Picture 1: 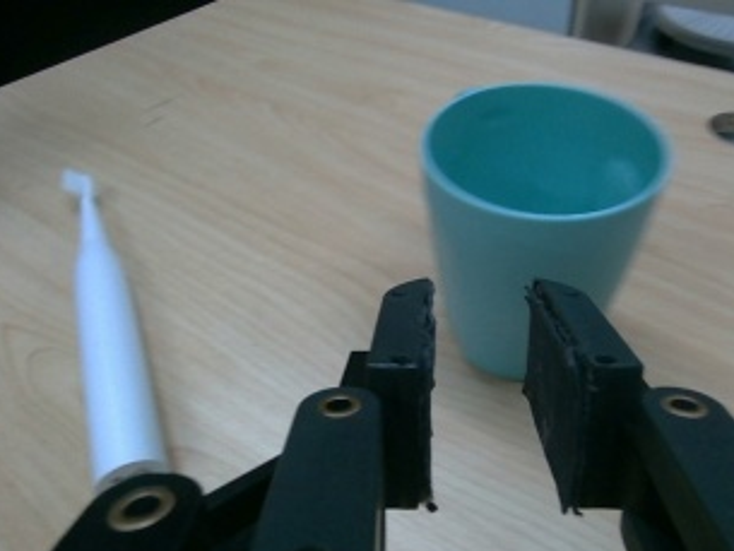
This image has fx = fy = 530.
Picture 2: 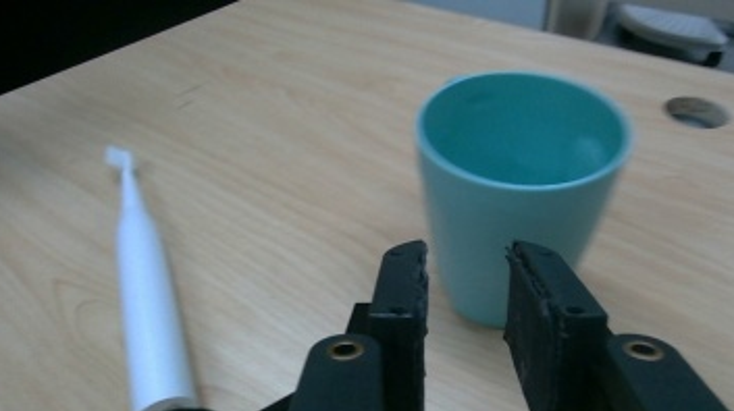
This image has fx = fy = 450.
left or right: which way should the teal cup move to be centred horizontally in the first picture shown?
left
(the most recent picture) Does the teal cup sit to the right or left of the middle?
right
